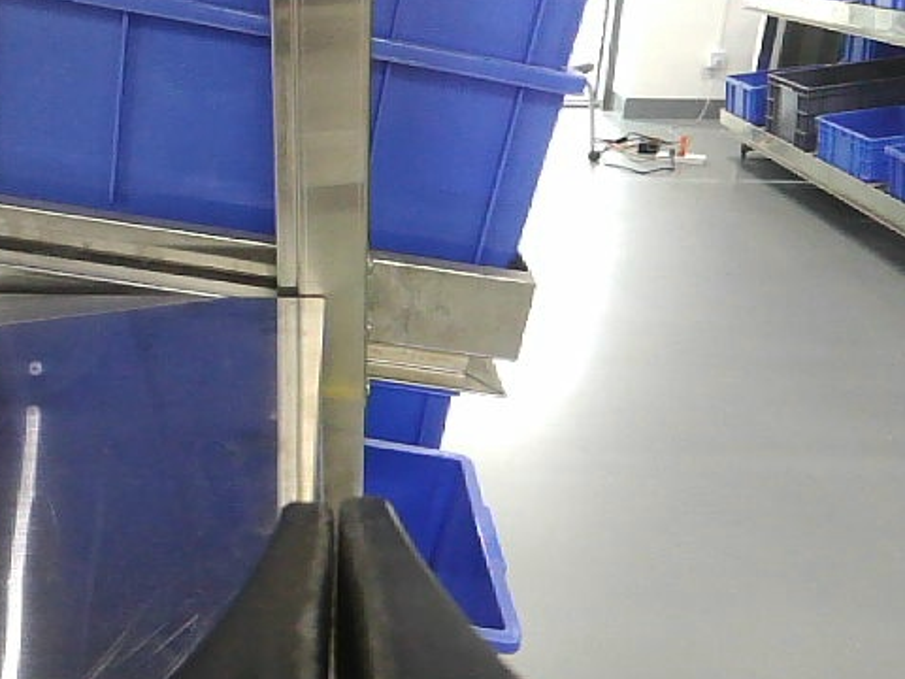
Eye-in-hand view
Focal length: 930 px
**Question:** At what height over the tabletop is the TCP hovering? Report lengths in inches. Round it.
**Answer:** 6

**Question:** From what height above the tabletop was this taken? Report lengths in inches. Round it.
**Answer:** 9

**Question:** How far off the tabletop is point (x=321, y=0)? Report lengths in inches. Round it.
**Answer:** 8

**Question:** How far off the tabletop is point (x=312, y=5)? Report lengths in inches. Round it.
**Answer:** 8

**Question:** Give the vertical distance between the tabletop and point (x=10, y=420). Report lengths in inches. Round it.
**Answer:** 0

